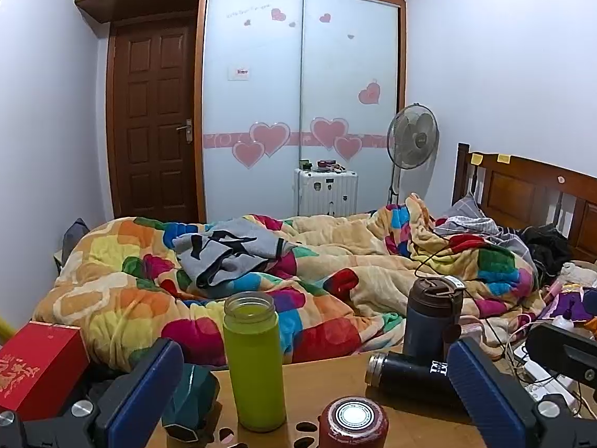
In reality, the green bottle is 6.2 cm wide.
The distance between the lens and the dark blue tumbler is 41.9 cm.
Of the teal cup at x=191, y=395 and the red cup at x=353, y=445, the lower depth value goes to the red cup.
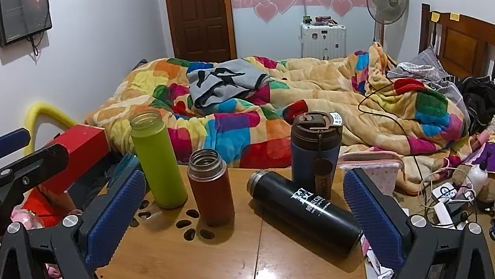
In reality, the red-brown cup at x=211, y=187 is 5.8 cm wide.
The distance between the lens and the green cup at x=159, y=159 is 35.6 cm.
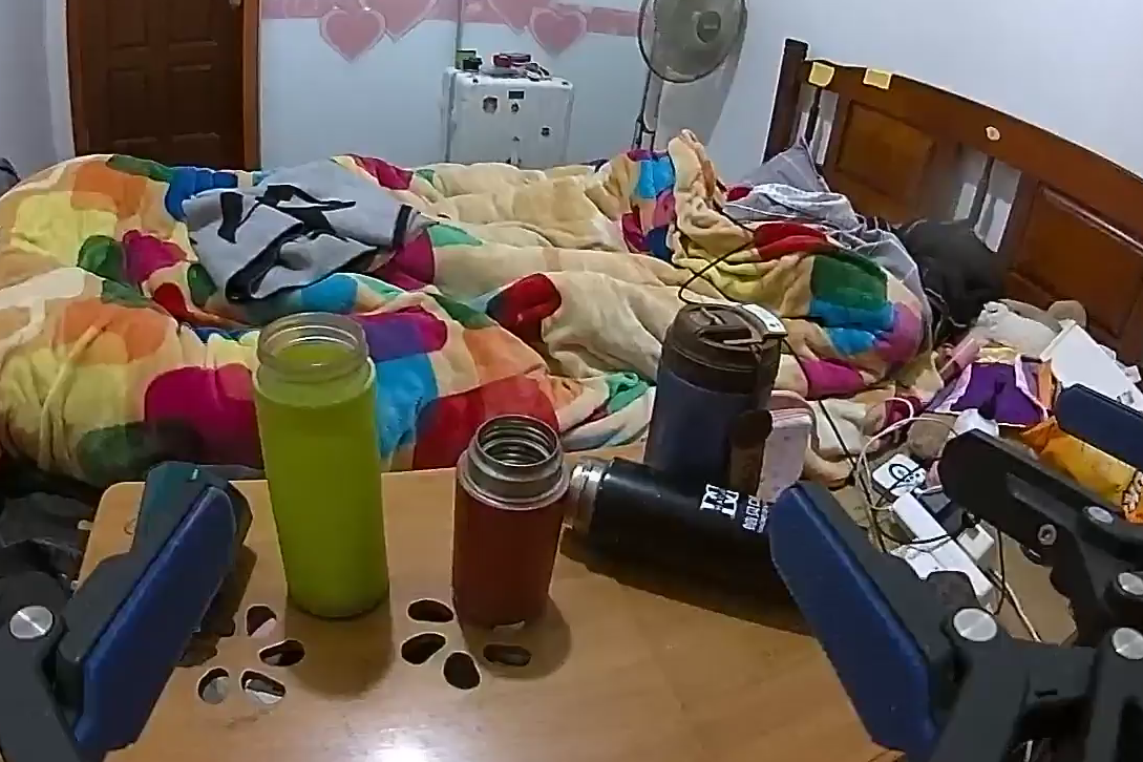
In reality, the open brown-red cup at x=506, y=523 is 5.8 cm wide.
The distance between the lens and the open green cup at x=322, y=465 is 29.9 cm.
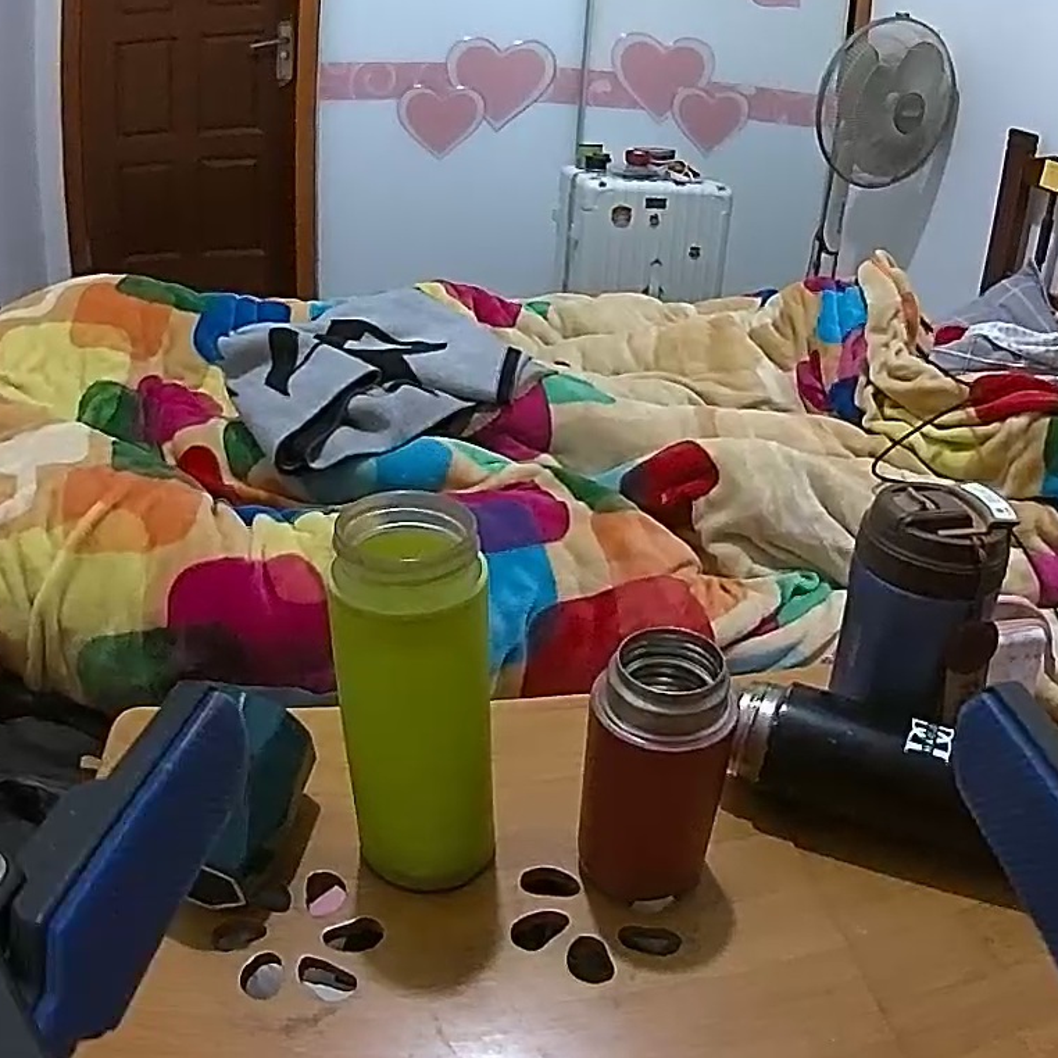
The distance between the lens and the red-brown cup at x=654, y=767 is 31.7 cm.
